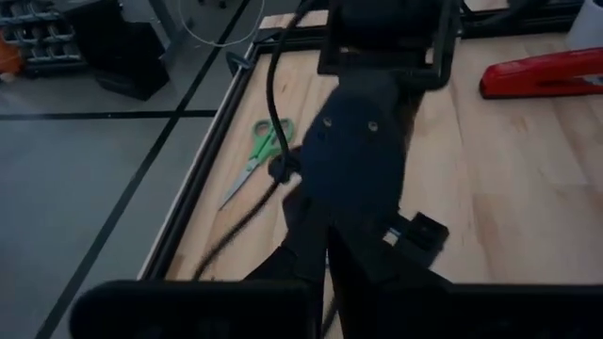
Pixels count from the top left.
Report the depth value at the spot at (16, 221).
1) 1.70 meters 2) 0.61 meters 3) 1.02 meters

1

distance from the spot at (35, 43) to the spot at (203, 18)?
1) 0.93 meters 2) 1.38 meters

2

What's the depth to the spot at (35, 43)?
1) 4.83 meters 2) 9.51 meters 3) 2.45 meters

3

How far does the spot at (67, 18) lie from the point of view of this shot?
1) 5.68 meters 2) 3.16 meters 3) 1.76 meters

3

how far the spot at (16, 221) from the spot at (571, 218)
1) 2.37 meters 2) 1.25 meters 3) 4.49 meters

1

So how far is the spot at (74, 299) from the spot at (67, 18)?
1) 2.52 meters 2) 4.05 meters 3) 6.51 meters 4) 1.57 meters

4

